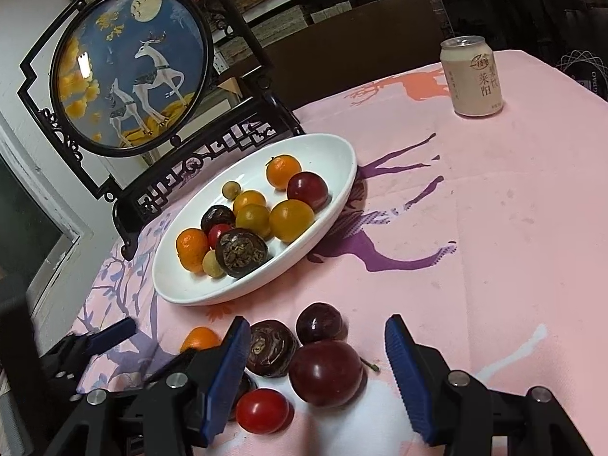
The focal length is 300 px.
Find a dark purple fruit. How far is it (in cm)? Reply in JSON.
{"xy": [319, 322], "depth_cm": 17.6}
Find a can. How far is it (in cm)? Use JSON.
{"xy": [467, 57], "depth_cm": 23.7}
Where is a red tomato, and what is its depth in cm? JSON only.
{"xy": [263, 409], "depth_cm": 14.9}
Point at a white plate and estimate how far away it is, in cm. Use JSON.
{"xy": [327, 154], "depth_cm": 32.6}
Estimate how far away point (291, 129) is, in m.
0.43
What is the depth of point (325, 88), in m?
1.03
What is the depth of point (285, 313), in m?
0.22
